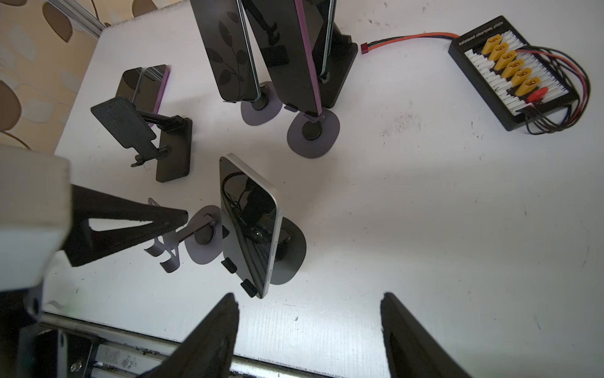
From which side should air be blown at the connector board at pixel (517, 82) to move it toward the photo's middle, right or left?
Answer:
right
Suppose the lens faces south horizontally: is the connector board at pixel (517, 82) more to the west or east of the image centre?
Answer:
west
